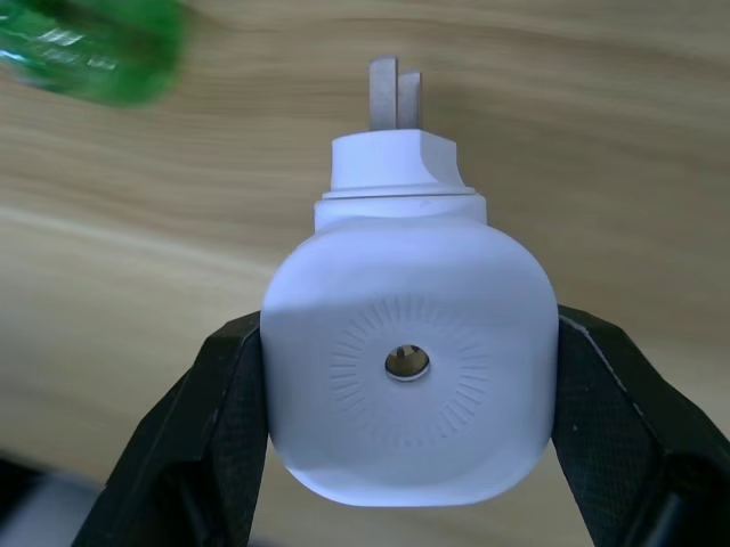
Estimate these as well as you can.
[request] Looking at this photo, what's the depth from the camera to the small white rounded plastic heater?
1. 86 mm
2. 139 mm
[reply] 1.
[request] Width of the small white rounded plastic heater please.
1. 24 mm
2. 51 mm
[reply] 2.
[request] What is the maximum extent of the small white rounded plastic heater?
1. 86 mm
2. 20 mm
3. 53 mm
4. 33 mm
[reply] 1.
